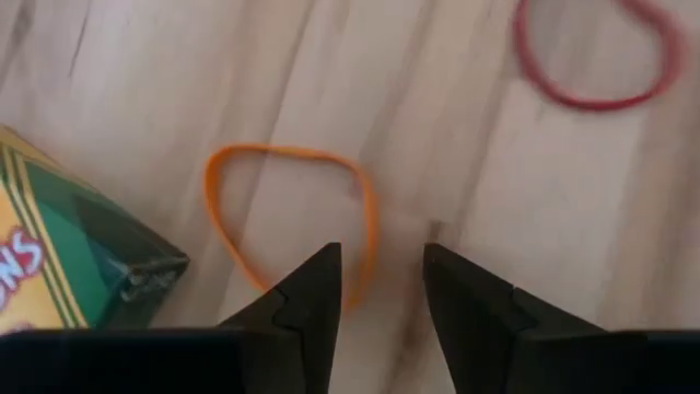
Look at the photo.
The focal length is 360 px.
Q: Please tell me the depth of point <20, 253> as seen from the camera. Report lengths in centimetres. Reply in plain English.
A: Point <20, 253> is at a depth of 9.8 cm.
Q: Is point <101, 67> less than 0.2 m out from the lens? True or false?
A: True
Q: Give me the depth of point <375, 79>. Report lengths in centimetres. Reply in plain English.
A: In camera coordinates, point <375, 79> has a depth of 11.9 cm.
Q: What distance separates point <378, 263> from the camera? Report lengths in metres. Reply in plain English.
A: The depth of point <378, 263> is 0.114 m.
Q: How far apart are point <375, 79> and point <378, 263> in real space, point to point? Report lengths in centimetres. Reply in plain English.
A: Straight-line distance, point <375, 79> to point <378, 263>: 6.1 cm.
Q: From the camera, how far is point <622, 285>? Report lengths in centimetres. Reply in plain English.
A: In camera coordinates, point <622, 285> has a depth of 10.4 cm.
